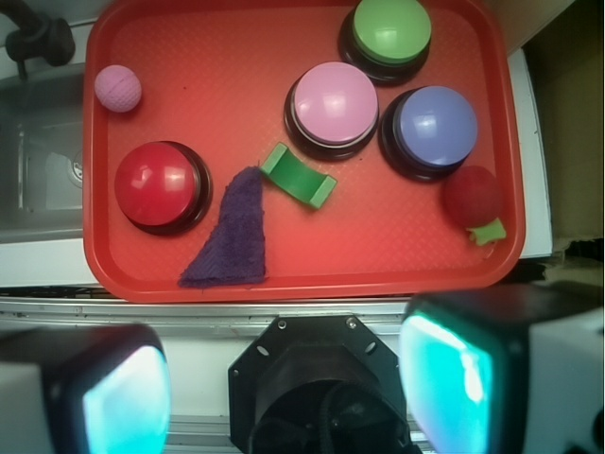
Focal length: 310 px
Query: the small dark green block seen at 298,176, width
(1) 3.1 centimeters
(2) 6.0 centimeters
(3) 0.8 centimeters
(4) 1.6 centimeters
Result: (1) 3.1 centimeters
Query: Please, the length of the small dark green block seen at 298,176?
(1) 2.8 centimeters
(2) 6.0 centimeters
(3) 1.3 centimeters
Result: (2) 6.0 centimeters
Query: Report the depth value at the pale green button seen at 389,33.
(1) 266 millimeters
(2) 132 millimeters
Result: (1) 266 millimeters
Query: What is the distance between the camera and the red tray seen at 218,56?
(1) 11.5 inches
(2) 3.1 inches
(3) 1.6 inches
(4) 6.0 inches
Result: (1) 11.5 inches
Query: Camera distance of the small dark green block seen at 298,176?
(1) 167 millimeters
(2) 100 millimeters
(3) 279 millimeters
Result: (3) 279 millimeters
